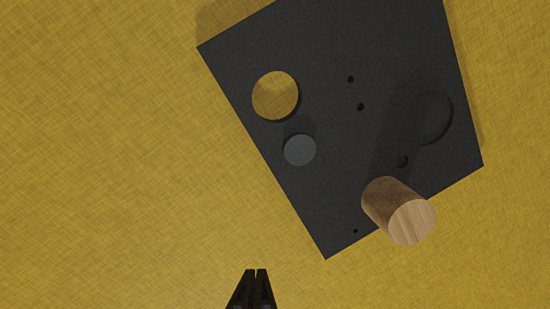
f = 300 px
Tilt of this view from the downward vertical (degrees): 23
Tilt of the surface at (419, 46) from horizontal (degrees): 0
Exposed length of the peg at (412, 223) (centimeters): 4
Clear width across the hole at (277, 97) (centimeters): 3
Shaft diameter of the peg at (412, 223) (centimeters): 4
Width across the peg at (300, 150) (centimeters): 2
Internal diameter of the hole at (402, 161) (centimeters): 1
